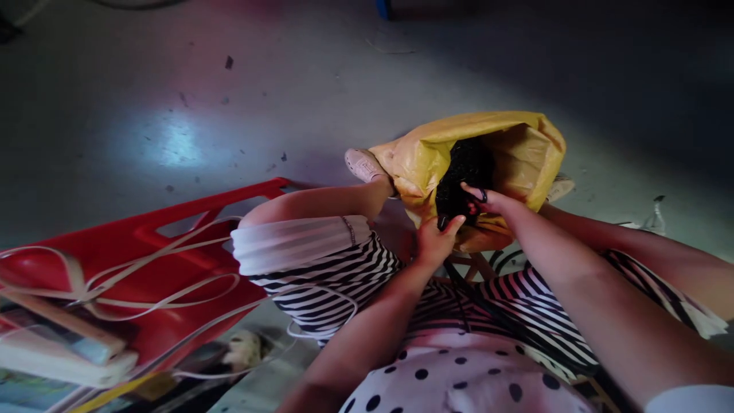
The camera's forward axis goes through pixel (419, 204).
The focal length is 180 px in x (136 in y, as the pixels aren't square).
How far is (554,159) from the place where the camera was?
14.46 inches

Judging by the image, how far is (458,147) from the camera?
1.870 feet

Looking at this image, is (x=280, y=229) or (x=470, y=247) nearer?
(x=280, y=229)

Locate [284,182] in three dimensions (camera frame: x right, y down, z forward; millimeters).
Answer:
(-479, -102, 643)

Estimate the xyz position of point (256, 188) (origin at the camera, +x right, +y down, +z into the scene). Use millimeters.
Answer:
(-489, -64, 543)

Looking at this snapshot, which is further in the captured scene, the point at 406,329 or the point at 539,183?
the point at 539,183

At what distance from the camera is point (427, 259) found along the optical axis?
0.965 feet

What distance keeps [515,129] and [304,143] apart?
659 mm

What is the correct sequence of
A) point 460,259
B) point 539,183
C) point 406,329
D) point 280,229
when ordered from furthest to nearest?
point 460,259 > point 539,183 > point 406,329 > point 280,229

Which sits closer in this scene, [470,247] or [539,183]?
[539,183]

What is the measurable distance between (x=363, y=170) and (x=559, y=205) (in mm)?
780

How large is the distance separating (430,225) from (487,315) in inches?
8.52

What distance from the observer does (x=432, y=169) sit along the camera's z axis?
0.417 meters

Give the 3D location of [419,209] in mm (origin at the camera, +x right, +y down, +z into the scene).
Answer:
(0, 18, 508)

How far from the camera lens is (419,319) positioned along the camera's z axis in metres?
0.288

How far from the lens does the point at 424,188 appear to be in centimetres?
43.7

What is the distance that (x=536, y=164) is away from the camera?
1.339ft

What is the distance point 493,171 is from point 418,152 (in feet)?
0.989

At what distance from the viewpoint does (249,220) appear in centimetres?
19.6

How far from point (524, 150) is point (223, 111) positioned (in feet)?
3.024

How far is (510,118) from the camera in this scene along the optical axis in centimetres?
36.1

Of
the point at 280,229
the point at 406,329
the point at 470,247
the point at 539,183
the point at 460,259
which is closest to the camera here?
the point at 280,229

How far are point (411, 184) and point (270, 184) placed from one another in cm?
47.6
